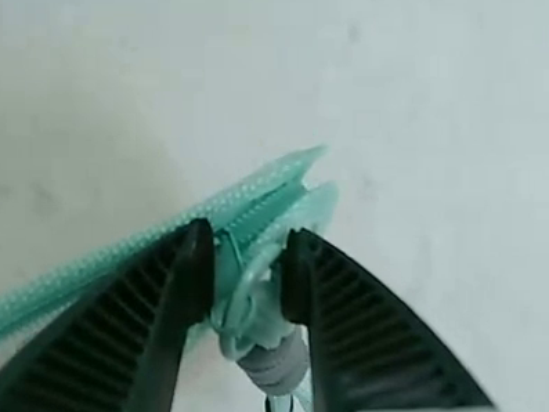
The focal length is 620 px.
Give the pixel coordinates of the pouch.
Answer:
[65, 279]

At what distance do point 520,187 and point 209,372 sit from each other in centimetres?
17.7

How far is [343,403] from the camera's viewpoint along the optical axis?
90mm

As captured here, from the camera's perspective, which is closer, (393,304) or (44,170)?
(393,304)

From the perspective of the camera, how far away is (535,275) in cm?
31.3

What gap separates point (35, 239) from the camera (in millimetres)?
300

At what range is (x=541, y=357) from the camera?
1.026ft

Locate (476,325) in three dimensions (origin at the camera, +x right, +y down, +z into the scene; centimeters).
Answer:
(9.8, 5.8, 31.2)

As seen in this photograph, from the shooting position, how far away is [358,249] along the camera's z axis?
0.309m

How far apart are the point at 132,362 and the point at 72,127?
0.750 feet

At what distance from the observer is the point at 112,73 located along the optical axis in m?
0.306

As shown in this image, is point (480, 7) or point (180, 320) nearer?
point (180, 320)

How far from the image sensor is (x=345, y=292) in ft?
0.375

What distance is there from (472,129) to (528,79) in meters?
0.039

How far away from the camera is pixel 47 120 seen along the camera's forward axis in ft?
0.996

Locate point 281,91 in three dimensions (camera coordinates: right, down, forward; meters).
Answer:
(0.004, -0.057, 0.309)

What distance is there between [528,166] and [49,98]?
0.241 m

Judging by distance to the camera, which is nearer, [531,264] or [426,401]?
[426,401]
